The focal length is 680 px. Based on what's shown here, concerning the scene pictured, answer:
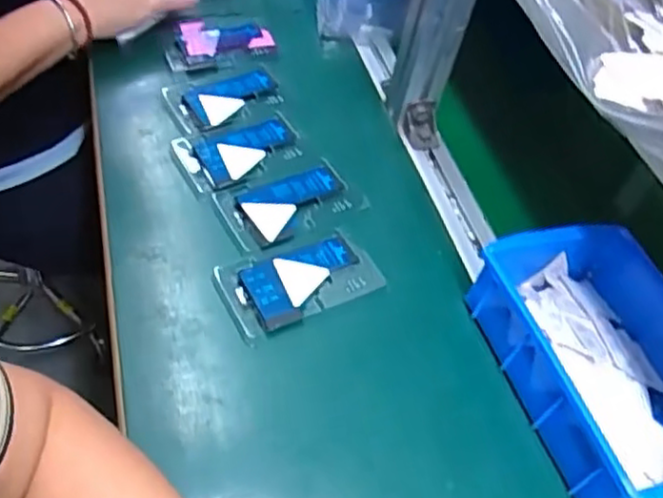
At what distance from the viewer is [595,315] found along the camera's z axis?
1.848 ft

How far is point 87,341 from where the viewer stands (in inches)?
46.86

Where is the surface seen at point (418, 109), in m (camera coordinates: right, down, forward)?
(0.084, -0.138, 0.679)

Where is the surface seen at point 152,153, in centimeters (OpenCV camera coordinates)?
(-17.1, -9.2, 63.1)

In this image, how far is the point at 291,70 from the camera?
0.743 m

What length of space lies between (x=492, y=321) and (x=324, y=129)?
0.262m

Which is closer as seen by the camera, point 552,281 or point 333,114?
point 552,281

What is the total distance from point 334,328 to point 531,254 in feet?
0.543

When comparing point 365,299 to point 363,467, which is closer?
point 363,467

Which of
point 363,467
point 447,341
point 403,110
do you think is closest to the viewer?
point 363,467

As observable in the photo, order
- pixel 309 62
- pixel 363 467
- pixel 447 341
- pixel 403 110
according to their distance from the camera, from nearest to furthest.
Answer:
1. pixel 363 467
2. pixel 447 341
3. pixel 403 110
4. pixel 309 62

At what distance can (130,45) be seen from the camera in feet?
2.413

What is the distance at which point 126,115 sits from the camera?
672 millimetres

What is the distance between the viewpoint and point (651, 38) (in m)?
0.415

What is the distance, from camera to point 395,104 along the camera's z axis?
0.691 m

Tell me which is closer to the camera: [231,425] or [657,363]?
[231,425]

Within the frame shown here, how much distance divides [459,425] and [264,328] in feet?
0.520

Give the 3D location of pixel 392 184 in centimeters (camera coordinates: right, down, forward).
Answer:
(5.6, -6.1, 64.9)

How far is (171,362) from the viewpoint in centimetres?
49.9

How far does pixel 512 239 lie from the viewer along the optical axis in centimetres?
54.0

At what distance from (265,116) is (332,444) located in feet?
1.110

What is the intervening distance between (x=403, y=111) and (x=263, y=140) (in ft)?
0.470

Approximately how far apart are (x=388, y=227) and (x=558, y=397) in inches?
7.83
